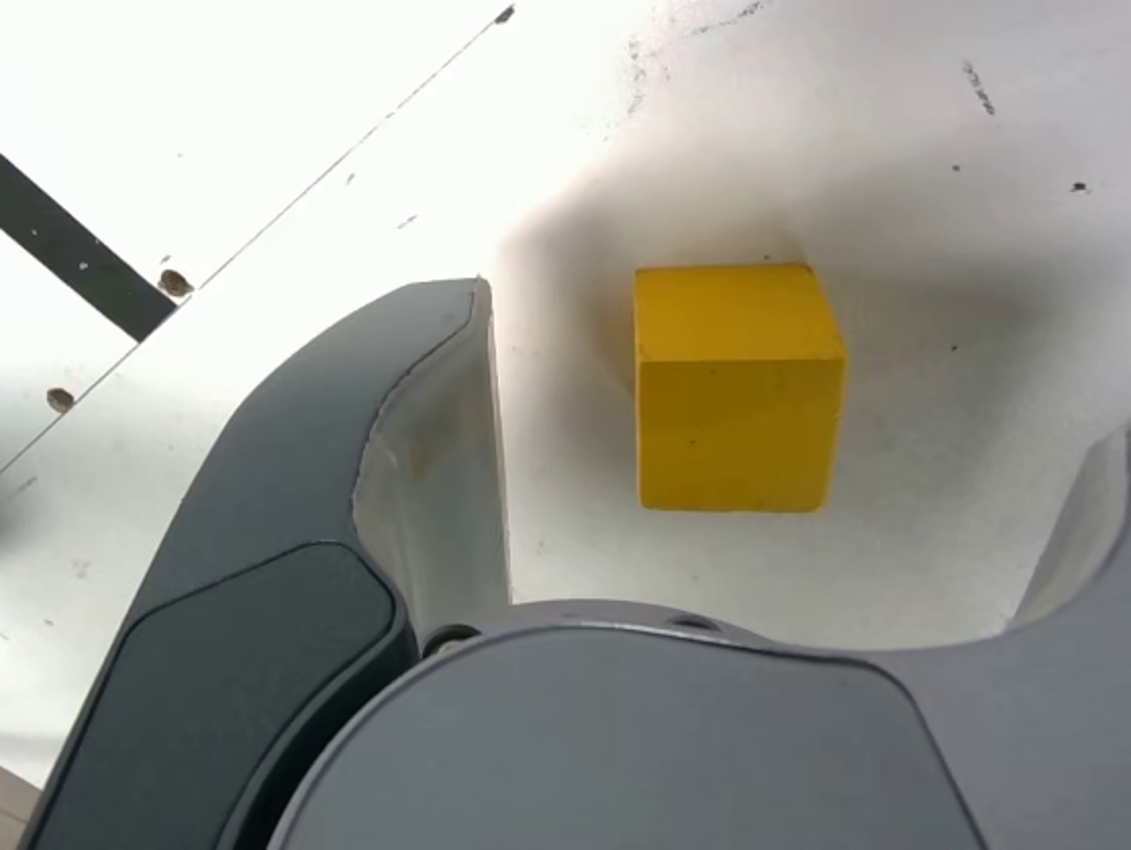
Is the yellow cube at <738, 387>'s width under 2 centimetres?
no
Work out how far the yellow cube at <738, 387> is from the camera's viewpoint. Answer in centimeters. No need to be exact. Say it as you would aloud.
sixteen centimetres
